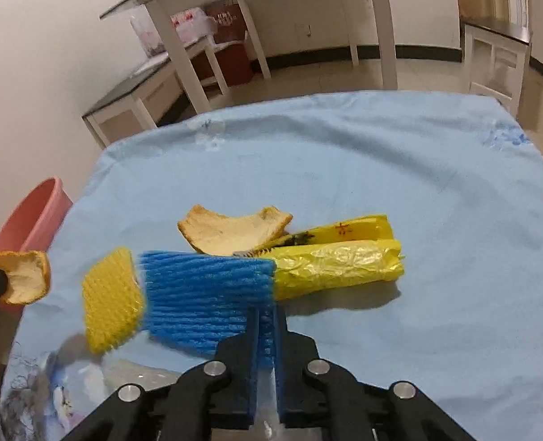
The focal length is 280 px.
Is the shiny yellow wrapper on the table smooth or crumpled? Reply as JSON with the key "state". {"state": "crumpled"}
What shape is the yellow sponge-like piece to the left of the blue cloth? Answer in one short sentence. It is roughly rectangular.
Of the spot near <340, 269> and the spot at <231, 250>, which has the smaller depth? The spot near <340, 269>.
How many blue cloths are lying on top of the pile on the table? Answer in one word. One
